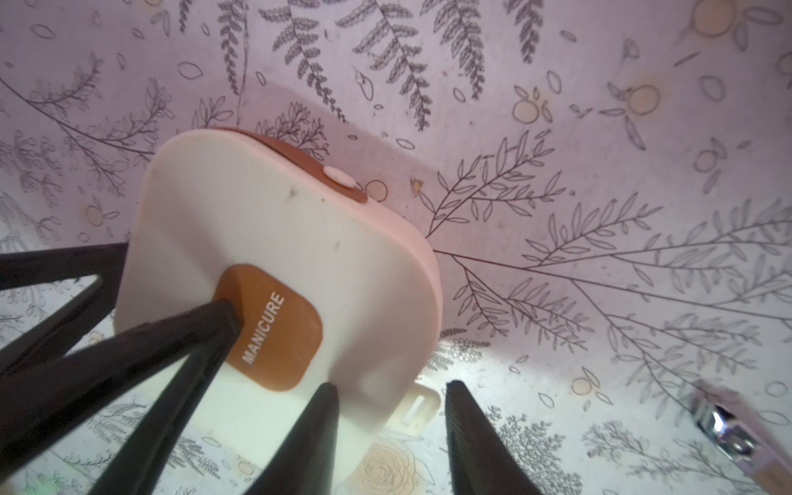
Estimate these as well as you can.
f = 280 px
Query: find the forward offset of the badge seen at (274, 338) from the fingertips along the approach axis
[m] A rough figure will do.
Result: 0.01 metres
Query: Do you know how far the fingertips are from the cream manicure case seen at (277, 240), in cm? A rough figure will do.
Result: 6 centimetres
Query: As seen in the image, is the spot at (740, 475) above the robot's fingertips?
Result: No
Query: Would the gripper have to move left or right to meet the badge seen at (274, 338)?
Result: Left
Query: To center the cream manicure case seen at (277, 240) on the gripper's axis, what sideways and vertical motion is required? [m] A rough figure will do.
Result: Left by 0.04 metres / up by 0.05 metres
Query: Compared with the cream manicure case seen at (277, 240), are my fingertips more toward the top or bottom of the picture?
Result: Bottom
